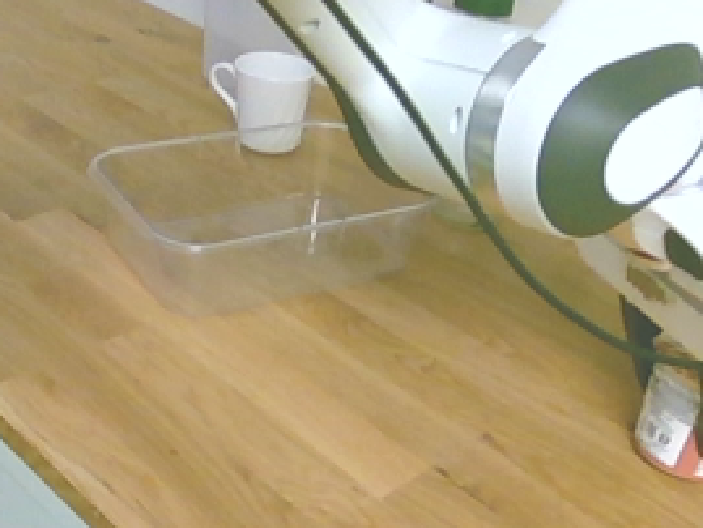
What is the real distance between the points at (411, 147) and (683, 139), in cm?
13.1
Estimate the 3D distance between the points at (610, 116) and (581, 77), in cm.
2.2
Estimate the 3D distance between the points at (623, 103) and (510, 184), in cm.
6.1
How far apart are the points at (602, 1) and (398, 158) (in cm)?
12.4
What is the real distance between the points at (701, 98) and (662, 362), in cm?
27.1
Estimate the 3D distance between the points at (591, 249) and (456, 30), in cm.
22.5
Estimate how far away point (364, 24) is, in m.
0.499
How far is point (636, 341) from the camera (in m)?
0.702
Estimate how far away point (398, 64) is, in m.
0.525
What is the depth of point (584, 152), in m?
0.457
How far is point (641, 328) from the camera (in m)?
0.687
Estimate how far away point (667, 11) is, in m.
0.472
